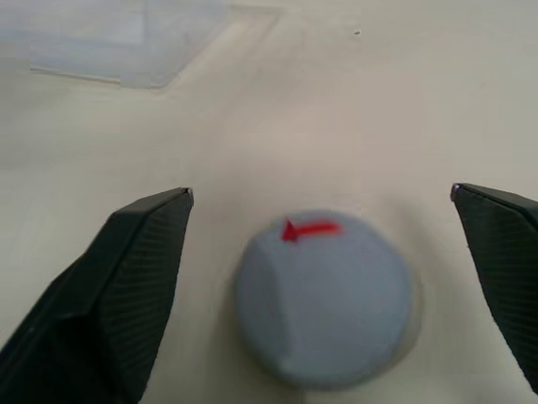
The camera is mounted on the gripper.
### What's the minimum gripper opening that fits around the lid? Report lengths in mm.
51 millimetres

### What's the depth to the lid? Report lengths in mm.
99 millimetres

